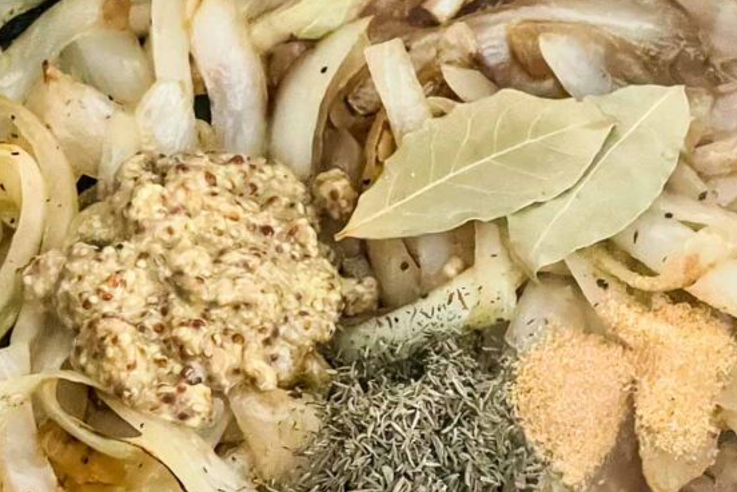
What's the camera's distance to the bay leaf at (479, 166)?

It's about 0.34 m away.

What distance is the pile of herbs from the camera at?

Somewhere near 0.34 m.

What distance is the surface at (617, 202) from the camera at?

The surface at (617, 202) sits about 0.34 m away.

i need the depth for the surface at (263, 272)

The camera is 0.33 m from the surface at (263, 272).

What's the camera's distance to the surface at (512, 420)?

It's about 0.34 m away.

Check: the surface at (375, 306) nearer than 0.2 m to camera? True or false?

False

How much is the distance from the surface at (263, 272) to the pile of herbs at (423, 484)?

0.05 m or so.

